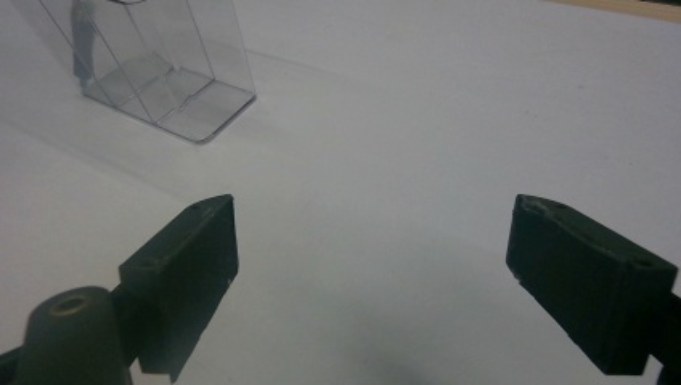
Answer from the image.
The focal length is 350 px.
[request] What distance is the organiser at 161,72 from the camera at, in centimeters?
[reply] It's 18.4 centimeters away.
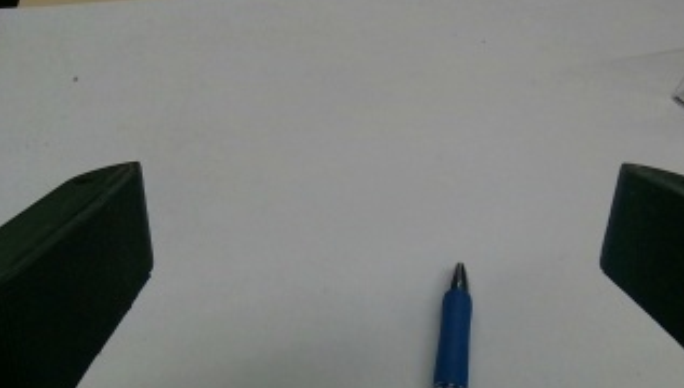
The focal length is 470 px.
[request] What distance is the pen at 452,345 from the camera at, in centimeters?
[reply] It's 17.1 centimeters away.
